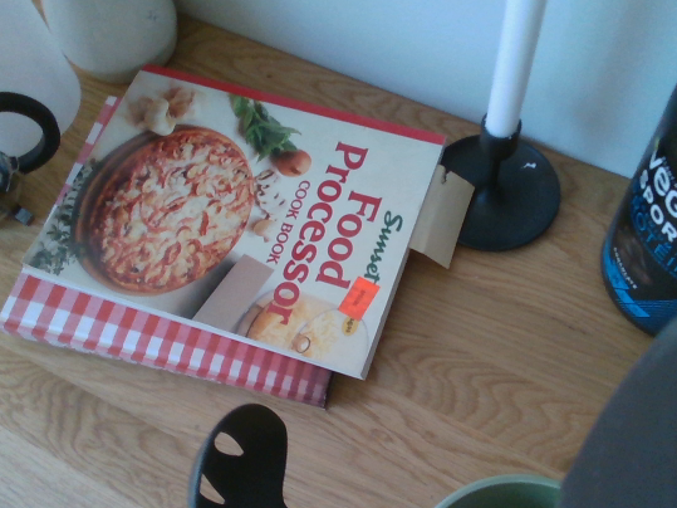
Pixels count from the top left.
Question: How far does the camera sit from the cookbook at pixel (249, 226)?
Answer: 58.3cm or so.

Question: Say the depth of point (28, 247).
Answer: 63.2cm, roughly.

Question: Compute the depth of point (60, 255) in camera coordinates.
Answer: Roughly 59.0cm from the viewpoint.

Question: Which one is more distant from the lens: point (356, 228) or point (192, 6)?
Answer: Point (192, 6) is the farther one.

